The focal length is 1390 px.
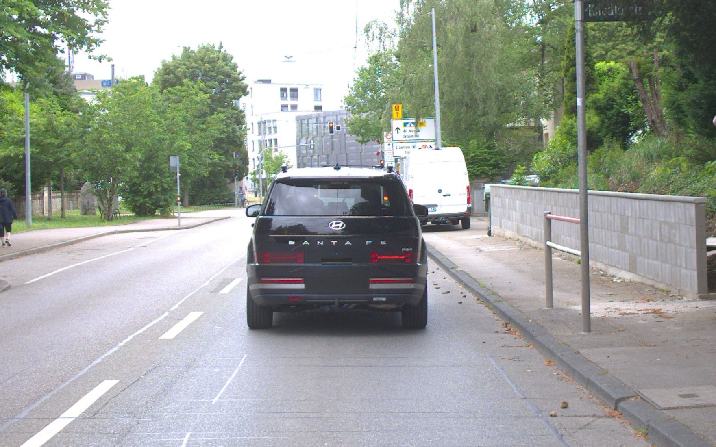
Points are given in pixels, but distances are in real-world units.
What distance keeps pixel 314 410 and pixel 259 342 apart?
3999 mm

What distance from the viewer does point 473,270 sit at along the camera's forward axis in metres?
21.8

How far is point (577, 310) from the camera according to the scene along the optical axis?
14.6 meters

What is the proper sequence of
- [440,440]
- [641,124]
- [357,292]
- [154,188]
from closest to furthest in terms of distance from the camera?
[440,440] → [357,292] → [641,124] → [154,188]

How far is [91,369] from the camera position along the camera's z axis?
35.8 feet

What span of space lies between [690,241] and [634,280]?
196 cm

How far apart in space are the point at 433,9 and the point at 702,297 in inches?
1670

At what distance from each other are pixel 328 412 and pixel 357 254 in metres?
4.60

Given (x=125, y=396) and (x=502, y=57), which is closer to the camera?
(x=125, y=396)

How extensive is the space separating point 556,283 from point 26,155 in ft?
160

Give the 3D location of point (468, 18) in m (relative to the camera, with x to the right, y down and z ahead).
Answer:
(4.39, -8.10, 55.24)

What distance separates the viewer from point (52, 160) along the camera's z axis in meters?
64.6

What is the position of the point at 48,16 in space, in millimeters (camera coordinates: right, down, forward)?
(-8966, -5959, 40367)

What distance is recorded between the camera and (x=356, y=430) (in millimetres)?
8208

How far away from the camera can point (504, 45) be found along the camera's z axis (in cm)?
5584

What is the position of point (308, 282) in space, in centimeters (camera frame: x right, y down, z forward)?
(-48, 56, 1341)

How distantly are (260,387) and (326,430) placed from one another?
1.93 meters

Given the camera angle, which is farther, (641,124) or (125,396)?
(641,124)

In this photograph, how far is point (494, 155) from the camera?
5904 centimetres

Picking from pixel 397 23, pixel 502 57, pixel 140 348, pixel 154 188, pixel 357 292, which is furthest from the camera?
pixel 154 188

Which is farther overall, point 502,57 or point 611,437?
point 502,57

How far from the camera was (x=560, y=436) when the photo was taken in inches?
316

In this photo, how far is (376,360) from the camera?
11598 millimetres
